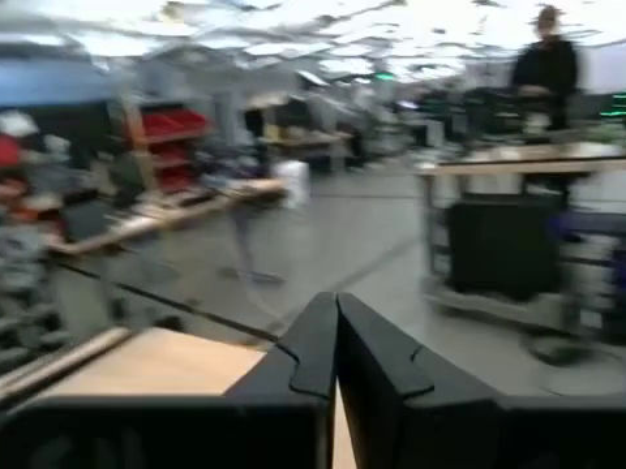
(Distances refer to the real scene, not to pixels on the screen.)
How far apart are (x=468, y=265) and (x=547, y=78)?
116.5 centimetres

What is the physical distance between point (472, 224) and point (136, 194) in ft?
7.85

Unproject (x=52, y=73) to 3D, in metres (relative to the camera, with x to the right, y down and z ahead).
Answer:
(-2.826, -1.748, 4.391)

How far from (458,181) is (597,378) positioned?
152.8 cm

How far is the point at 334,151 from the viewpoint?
589.9cm

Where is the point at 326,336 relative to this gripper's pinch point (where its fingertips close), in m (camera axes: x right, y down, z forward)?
(-0.002, 0.000, -0.031)

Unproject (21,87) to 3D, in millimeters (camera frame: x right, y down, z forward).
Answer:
(-3053, -1536, 4213)

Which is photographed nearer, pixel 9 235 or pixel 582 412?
pixel 582 412

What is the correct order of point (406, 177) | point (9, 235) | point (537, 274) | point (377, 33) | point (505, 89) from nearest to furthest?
1. point (9, 235)
2. point (537, 274)
3. point (505, 89)
4. point (377, 33)
5. point (406, 177)

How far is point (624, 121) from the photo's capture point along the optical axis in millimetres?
2280

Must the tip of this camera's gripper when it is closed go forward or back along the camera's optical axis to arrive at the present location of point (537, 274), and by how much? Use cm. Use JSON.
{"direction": "forward", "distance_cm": 212.6}

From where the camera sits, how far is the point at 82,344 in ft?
2.80

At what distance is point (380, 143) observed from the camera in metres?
5.81

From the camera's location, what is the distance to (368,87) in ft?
18.90

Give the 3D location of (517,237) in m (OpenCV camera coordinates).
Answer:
(1.059, 0.017, 2.248)

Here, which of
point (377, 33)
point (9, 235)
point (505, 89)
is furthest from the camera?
point (377, 33)

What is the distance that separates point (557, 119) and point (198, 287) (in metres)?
2.76

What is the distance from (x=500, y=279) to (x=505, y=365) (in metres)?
0.52

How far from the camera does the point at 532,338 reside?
223.9 centimetres

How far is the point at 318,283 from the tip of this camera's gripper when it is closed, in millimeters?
3188

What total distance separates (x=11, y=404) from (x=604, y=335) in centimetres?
244.5

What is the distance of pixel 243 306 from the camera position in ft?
9.89

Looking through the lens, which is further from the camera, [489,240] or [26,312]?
[489,240]

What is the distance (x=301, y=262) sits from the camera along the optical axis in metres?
3.77

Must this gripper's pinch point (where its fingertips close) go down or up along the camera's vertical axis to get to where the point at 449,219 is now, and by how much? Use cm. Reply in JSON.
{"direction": "up", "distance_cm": 10.6}

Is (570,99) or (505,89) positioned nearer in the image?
(570,99)

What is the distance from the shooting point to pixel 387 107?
5.75 meters
